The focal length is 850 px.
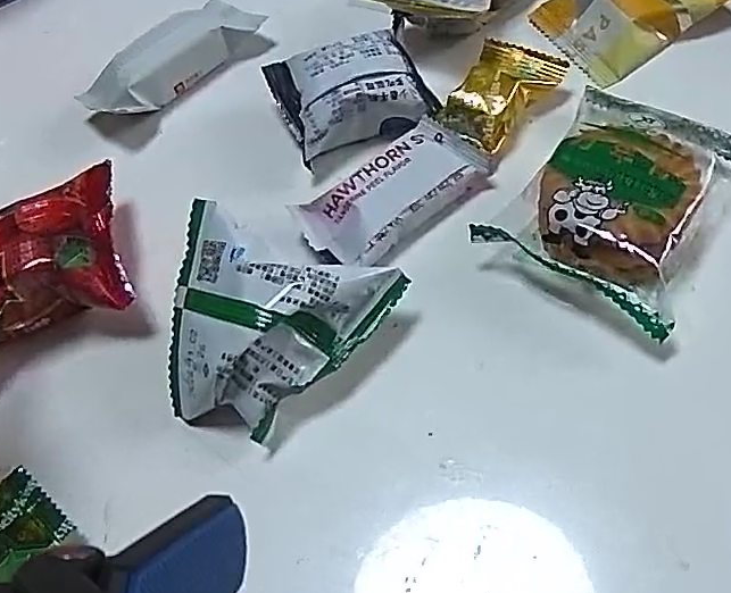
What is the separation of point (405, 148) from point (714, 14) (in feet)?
0.489

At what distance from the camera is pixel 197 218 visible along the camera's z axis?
0.846ft

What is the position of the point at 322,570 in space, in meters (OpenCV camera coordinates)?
(-0.013, 0.075, 0.226)

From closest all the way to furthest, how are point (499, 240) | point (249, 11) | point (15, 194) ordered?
point (499, 240) < point (15, 194) < point (249, 11)

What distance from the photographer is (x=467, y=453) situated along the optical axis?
0.235 metres

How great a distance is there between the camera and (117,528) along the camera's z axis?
0.246 meters

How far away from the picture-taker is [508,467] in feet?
0.756

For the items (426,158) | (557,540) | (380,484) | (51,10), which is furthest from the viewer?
(51,10)

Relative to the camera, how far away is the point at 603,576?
0.680 feet

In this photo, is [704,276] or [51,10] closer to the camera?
[704,276]

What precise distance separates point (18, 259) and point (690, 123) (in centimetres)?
22.7

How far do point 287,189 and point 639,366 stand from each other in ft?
0.465

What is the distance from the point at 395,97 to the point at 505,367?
0.356 feet

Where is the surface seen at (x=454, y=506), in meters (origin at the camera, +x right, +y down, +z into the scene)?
(0.024, 0.058, 0.228)

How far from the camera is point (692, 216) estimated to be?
24.1 centimetres

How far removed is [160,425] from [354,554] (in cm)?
7.8

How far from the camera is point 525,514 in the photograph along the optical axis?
0.222 metres

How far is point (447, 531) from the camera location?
0.735 feet

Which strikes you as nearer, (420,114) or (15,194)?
(420,114)

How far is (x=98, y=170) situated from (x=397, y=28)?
0.125m

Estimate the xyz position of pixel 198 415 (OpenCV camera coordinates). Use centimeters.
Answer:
(-5.2, 3.6, 25.5)

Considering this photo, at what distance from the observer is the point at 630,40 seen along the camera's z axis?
0.303m

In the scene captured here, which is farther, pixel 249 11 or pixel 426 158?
pixel 249 11
